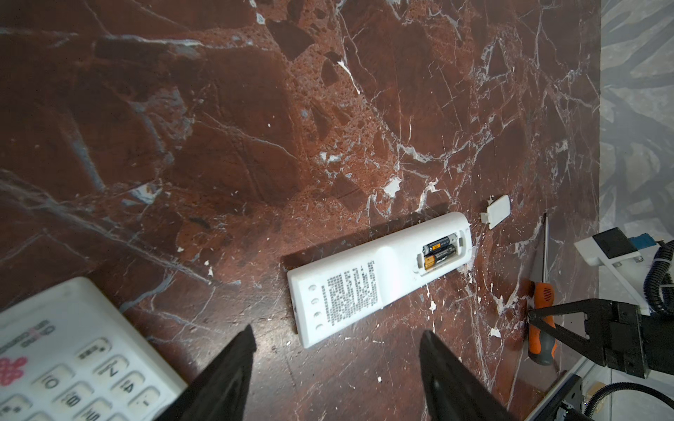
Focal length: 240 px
**Question:** Should the end effector go left or right so it's aligned with the white remote seen at 364,284?
**Answer:** Right.

**Question:** How far forward is the white remote seen at 364,284, measured from the fingertips along where the gripper points in inches?
**Answer:** 2.8 inches.

